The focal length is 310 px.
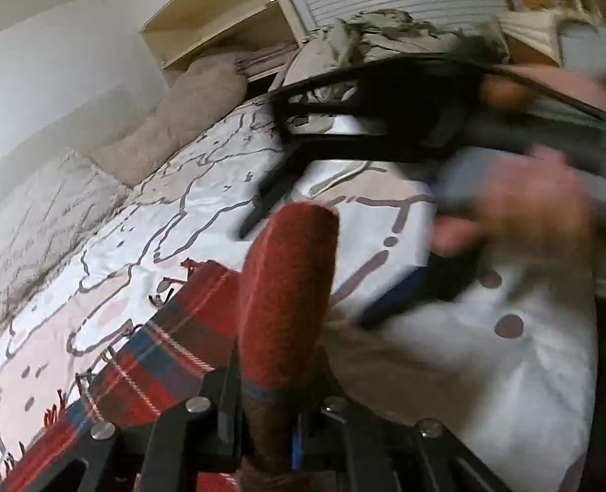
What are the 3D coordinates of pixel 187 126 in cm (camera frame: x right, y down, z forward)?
(-38.0, -41.3, 94.0)

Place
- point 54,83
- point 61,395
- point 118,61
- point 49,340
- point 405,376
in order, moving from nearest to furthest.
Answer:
point 405,376
point 61,395
point 49,340
point 54,83
point 118,61

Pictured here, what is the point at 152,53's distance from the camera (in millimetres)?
1234

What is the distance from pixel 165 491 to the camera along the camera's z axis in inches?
1.61

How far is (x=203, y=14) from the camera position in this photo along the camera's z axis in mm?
1214

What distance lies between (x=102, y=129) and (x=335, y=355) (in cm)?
143.3

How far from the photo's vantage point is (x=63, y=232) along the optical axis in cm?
60.0

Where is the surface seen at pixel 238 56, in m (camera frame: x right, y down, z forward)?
(-0.243, -0.798, 1.091)

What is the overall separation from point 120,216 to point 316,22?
29.83 inches

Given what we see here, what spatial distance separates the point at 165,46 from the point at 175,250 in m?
1.448

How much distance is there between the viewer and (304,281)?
63mm

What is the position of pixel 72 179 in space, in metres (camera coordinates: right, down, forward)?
(-0.649, -0.206, 0.688)

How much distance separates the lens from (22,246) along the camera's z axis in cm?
54.3

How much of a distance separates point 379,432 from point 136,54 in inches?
67.52

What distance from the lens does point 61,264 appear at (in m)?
0.571

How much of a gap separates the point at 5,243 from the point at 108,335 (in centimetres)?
59.6

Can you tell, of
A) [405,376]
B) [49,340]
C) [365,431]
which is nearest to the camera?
[365,431]

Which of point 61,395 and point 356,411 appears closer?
point 356,411

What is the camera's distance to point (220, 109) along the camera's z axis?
1.002 meters

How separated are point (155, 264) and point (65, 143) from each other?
3.575 ft

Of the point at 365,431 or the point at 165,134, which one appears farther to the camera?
the point at 165,134

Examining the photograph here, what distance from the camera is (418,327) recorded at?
0.604 ft

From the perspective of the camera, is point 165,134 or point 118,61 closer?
point 165,134
